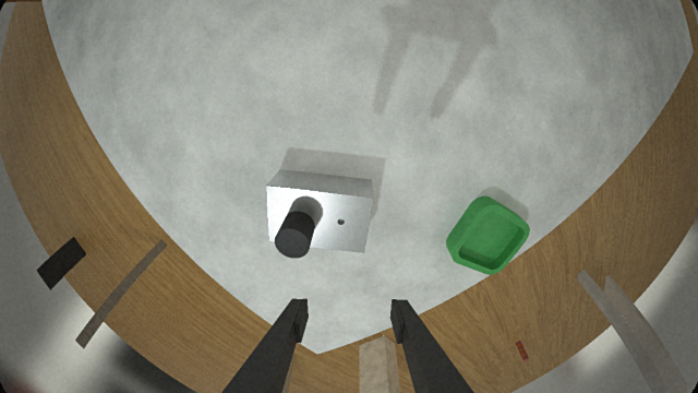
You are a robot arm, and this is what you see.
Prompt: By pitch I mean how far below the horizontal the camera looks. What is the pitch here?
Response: ~65°.

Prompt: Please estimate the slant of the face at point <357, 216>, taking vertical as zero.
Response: ~90°.

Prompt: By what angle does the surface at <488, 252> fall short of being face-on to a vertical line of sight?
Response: ~0°.

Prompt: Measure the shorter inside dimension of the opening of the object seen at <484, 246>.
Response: ~6.1 cm.

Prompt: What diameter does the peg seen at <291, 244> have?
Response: ~2.7 cm.

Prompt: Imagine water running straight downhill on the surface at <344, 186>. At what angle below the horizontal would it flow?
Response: ~90°.

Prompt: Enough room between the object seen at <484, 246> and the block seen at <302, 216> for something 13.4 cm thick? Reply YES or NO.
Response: NO.

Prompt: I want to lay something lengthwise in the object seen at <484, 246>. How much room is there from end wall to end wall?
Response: ~7.1 cm.

